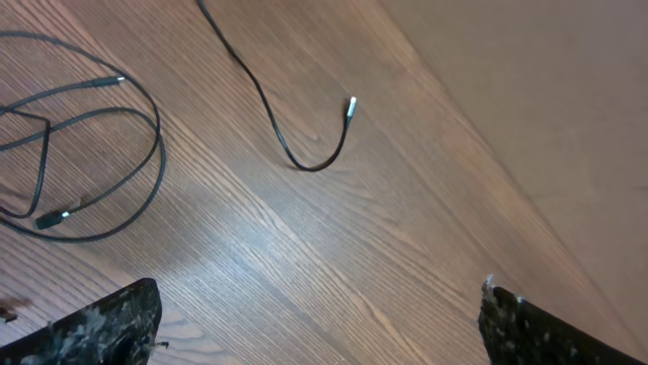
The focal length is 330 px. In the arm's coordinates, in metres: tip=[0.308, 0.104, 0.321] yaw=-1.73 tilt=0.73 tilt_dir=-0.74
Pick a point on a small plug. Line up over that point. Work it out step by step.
Small plug: pixel (53, 218)
Spot straight below the gripper: (199, 244)
Gap right in the image ≈ -0.141 m
Gap up in the image ≈ 0.026 m
Image right, in the arm's axes = (cos(yaw), sin(yaw)) = (cos(-1.73), sin(-1.73)) = (-0.159, -0.987)
Image up, in the arm's axes = (-sin(yaw), cos(yaw)) = (0.987, -0.159)
Move = gap right * image right + gap up * image up = -0.141 * (-0.159, -0.987) + 0.026 * (0.987, -0.159) = (0.048, 0.135) m
Goal = tip + move = (0.308, 0.104) + (0.048, 0.135) = (0.356, 0.239) m
Distance to move = sqrt(0.048^2 + 0.135^2) = 0.143 m
Lined up before the move (within 0.02 m)? 0.143 >= 0.02, so no
